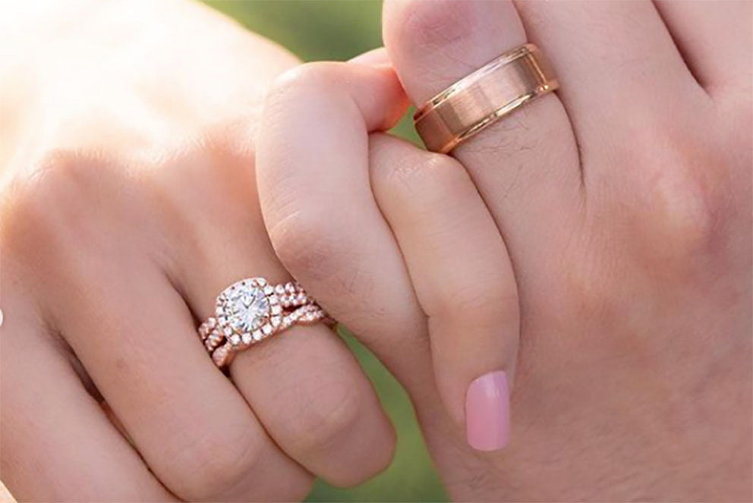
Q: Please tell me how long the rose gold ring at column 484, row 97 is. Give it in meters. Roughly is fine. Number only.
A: 0.02
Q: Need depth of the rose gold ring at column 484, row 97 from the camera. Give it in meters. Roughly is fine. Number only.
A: 0.28
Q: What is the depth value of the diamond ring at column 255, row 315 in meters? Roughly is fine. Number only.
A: 0.27
